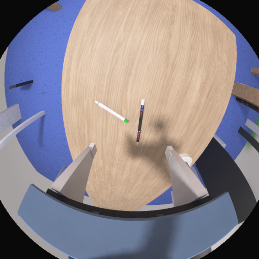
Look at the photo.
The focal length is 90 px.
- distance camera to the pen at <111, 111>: 20cm
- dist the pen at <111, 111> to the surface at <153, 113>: 10cm
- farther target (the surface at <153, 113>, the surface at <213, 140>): The surface at <213, 140>
